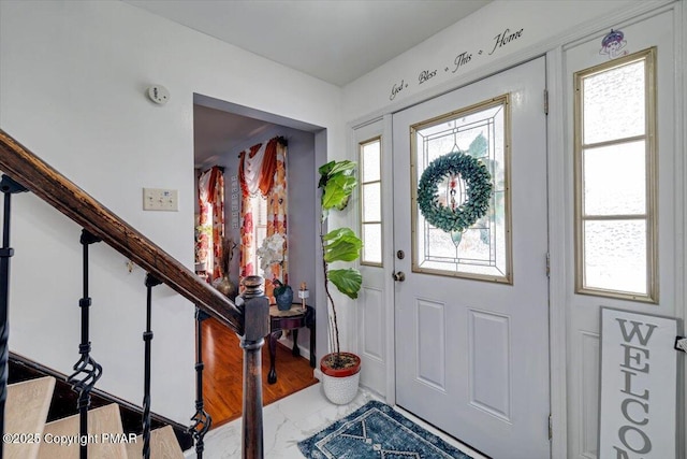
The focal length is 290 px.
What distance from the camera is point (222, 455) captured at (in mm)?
1670

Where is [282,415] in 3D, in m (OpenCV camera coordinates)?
(-0.42, 1.28, 2.02)

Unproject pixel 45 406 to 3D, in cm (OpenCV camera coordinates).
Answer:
(-106, 63, 104)

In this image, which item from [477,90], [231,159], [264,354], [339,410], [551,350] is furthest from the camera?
[231,159]

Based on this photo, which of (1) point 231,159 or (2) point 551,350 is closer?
(2) point 551,350

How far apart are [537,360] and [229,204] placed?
14.2 ft

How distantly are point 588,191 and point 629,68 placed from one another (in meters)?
0.52

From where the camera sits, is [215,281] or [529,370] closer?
[529,370]

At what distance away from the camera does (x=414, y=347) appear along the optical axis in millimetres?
1985

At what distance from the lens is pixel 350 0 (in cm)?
157

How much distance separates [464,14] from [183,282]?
1982mm

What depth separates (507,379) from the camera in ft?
5.15

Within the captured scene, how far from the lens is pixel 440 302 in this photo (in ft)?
6.05

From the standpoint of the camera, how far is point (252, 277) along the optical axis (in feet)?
2.95

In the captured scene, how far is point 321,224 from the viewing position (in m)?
2.43

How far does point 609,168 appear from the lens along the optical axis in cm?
128

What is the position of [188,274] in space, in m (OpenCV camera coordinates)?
(-0.42, 0.12, 0.79)

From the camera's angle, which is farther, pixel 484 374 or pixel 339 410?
pixel 339 410

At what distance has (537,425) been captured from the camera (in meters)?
1.45

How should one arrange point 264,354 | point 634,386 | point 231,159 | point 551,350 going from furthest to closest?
point 231,159
point 264,354
point 551,350
point 634,386

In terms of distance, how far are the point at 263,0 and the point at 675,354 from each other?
244 cm

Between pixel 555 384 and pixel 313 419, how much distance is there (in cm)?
144

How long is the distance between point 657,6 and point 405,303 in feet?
5.99
